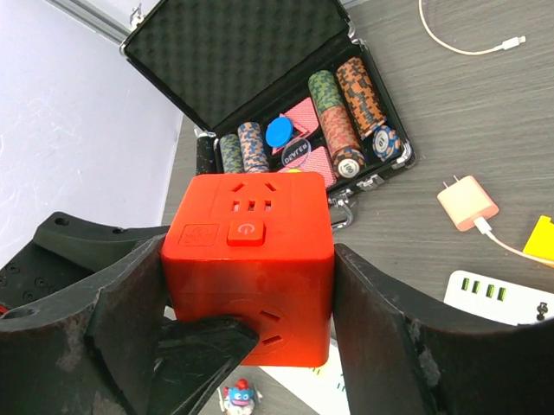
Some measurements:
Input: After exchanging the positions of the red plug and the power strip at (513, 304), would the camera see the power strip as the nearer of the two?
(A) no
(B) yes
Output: B
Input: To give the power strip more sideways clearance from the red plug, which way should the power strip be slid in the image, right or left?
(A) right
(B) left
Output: A
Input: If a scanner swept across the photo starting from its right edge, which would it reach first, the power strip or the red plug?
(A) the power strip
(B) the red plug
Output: A
